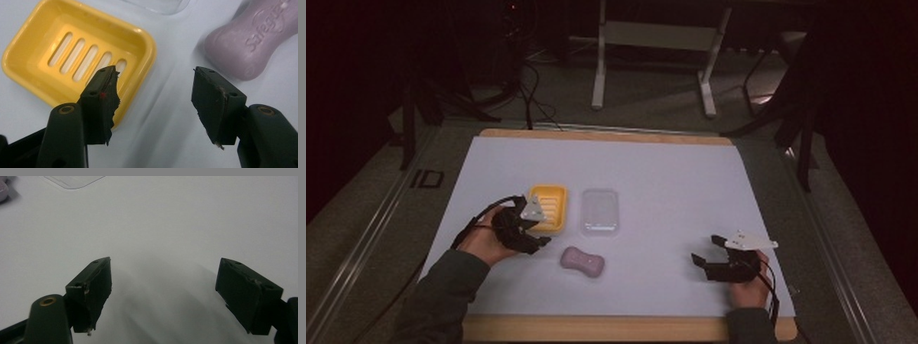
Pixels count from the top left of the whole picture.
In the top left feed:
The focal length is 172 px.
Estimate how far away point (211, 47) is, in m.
0.140
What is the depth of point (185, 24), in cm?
17.4
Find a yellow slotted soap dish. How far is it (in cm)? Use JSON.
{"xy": [79, 53], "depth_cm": 17.7}
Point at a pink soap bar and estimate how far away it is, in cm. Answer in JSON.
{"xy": [260, 27], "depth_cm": 13.0}
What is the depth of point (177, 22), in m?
0.176
